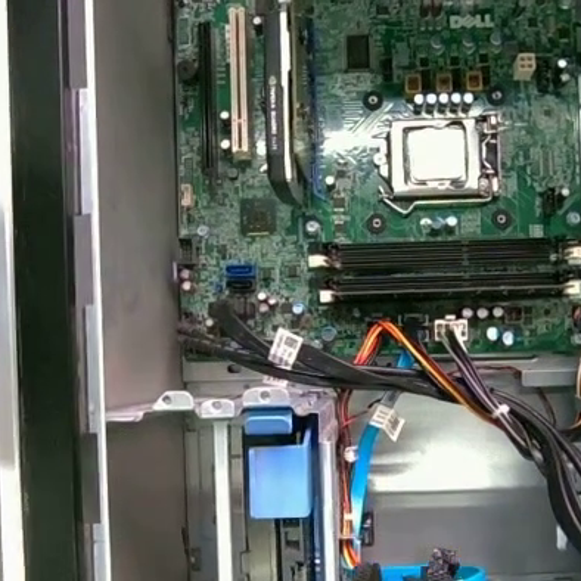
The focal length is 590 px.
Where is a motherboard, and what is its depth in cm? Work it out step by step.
Pixel: (378, 161)
Endpoints: (179, 178), (580, 178)
Apparent size = 580 - 179 = 401 px
Real size ≈ 24.2 cm
Distance = focal length · real size / apparent size = 590 · 24.2 / 401 = 35.6 cm
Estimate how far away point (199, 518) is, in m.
0.365
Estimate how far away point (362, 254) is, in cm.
34.3
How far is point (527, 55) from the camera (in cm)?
33.9
